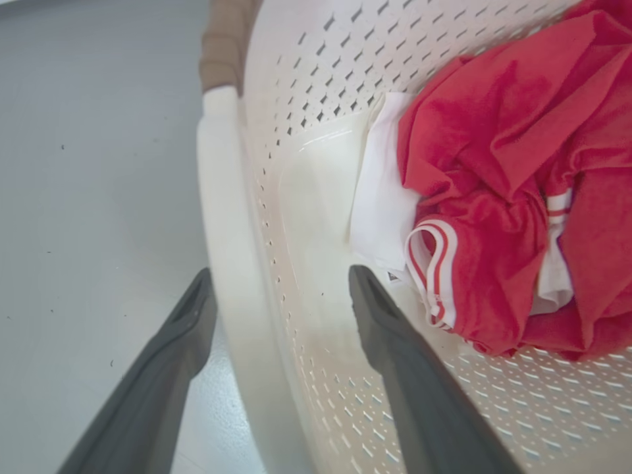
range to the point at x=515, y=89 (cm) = 18.4
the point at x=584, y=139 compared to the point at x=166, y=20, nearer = point at x=584, y=139
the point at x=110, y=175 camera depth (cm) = 19.9
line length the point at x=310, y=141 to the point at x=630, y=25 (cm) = 17.5
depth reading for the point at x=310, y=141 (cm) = 21.1
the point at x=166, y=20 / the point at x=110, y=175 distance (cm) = 10.9
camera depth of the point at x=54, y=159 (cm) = 19.1
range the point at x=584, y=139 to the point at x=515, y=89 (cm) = 4.4
